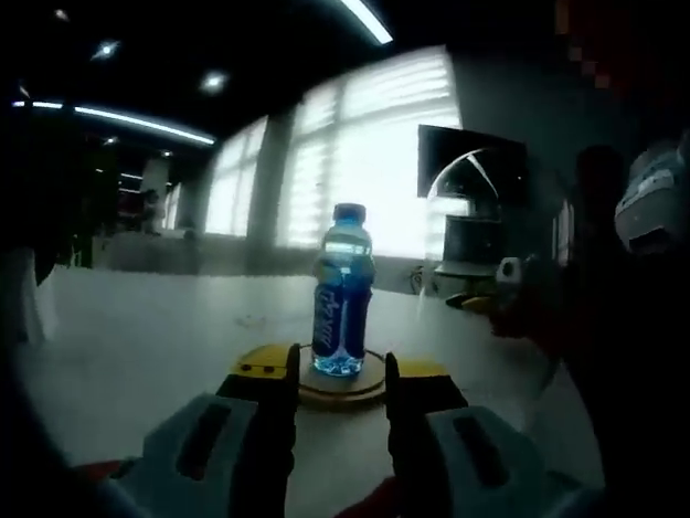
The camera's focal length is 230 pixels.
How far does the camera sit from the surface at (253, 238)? 258.7cm
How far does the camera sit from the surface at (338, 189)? 187.5cm
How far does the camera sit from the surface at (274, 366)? 9.0cm
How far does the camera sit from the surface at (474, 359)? 33.0cm
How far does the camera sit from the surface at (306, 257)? 205.5cm
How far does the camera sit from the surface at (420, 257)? 145.2cm
